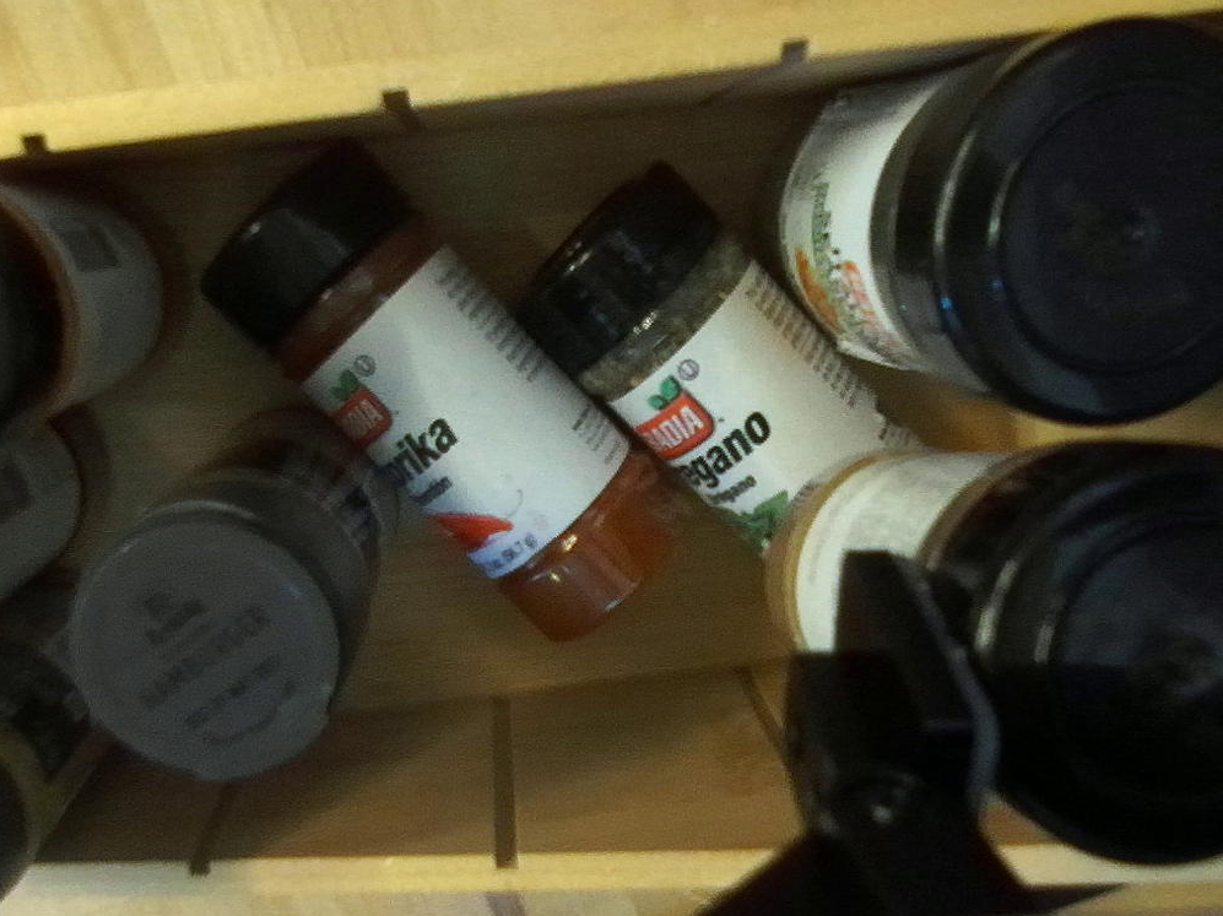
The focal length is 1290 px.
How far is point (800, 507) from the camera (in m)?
0.255
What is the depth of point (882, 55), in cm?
19.6
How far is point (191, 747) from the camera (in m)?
0.202
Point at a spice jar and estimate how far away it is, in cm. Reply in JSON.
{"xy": [340, 283], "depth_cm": 25.1}
